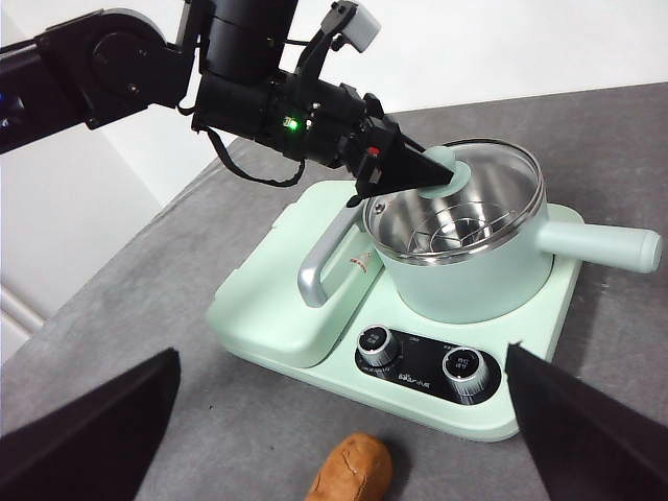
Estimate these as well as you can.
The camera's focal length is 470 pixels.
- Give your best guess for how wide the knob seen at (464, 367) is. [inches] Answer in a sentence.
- The knob seen at (464, 367) is roughly 1.2 inches across.
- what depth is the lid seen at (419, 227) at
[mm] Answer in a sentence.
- The depth of the lid seen at (419, 227) is 463 millimetres.
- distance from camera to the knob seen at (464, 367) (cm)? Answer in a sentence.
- The camera sees the knob seen at (464, 367) at a depth of 37.6 centimetres.
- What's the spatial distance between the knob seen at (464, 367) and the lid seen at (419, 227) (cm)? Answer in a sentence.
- Going straight from the knob seen at (464, 367) to the lid seen at (419, 227) covers 14.7 centimetres.
